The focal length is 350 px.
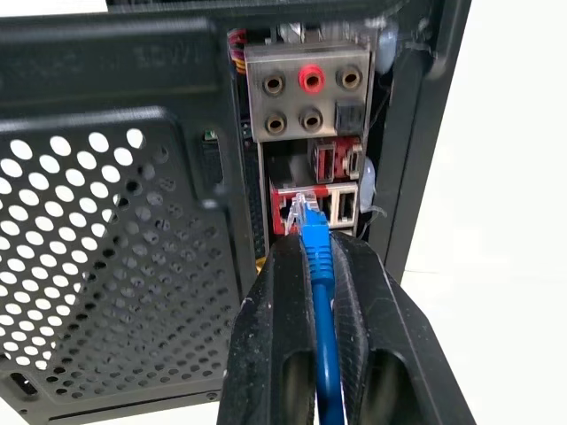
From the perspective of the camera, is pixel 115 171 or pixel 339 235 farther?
pixel 115 171

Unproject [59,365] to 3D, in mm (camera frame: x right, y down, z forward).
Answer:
(-100, 69, 158)

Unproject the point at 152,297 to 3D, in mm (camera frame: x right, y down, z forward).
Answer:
(-51, 34, 140)

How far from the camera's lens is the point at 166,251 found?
0.127m

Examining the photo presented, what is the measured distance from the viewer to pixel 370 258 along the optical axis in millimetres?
74

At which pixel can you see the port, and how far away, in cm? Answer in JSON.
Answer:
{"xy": [285, 211], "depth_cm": 13.9}

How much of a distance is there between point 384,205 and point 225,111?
0.072m

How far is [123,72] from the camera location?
9.4 centimetres

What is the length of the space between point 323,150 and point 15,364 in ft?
0.531

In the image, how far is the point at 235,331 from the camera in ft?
0.210

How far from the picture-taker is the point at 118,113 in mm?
101

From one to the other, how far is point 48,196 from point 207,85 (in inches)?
2.50

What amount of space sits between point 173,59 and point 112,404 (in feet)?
0.577

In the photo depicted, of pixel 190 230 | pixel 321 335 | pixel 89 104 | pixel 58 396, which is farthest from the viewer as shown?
pixel 58 396

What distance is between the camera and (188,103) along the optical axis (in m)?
0.103

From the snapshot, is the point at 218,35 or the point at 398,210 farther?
the point at 398,210

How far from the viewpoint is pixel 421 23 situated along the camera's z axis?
0.335ft

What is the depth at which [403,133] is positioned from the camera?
12.3cm
